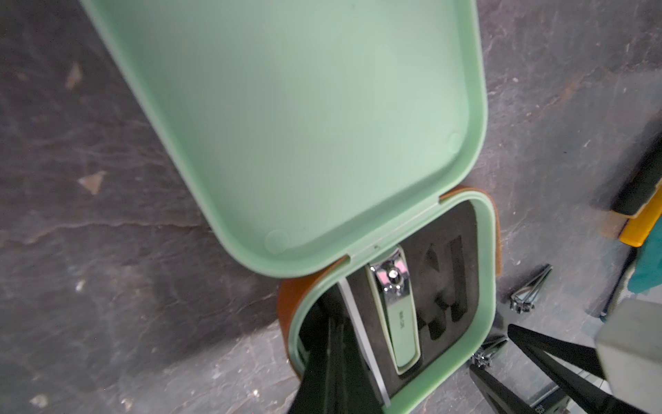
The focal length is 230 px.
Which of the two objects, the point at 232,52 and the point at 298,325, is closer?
the point at 232,52

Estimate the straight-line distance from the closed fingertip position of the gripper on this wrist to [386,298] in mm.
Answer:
27

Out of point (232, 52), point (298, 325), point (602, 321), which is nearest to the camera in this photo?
point (232, 52)

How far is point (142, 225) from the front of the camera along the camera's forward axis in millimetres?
69

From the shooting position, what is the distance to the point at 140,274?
7.3 centimetres

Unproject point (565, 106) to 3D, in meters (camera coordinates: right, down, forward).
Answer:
(0.145, -0.055, 0.145)

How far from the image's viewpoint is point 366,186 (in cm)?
8.5

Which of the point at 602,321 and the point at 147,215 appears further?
the point at 602,321

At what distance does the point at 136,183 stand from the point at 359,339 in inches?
4.06

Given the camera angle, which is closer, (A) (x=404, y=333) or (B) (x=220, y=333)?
(B) (x=220, y=333)

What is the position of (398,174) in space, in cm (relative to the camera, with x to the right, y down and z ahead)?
(2.5, -1.0, 8.9)

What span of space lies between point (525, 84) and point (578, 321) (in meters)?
0.317

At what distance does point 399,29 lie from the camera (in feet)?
0.258

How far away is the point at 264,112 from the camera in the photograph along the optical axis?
7.0 centimetres

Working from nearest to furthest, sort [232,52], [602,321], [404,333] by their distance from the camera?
[232,52], [404,333], [602,321]

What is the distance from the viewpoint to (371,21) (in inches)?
2.95

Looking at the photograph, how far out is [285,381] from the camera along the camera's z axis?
11.0 centimetres

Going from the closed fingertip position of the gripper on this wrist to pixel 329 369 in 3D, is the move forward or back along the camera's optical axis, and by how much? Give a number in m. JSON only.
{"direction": "back", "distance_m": 0.027}

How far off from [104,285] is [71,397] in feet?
0.127

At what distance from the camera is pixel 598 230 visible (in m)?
0.225

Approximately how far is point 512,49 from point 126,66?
153mm

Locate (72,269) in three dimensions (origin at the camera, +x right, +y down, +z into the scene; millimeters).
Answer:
(-74, 18, 65)

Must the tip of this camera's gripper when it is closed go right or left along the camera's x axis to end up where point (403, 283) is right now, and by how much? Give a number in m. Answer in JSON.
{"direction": "right", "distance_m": 0.032}

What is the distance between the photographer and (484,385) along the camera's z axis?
17.5cm

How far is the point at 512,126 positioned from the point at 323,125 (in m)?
0.116

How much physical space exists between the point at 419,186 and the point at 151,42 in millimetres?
94

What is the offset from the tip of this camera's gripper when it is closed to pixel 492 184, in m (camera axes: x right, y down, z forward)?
(0.093, -0.060, 0.040)
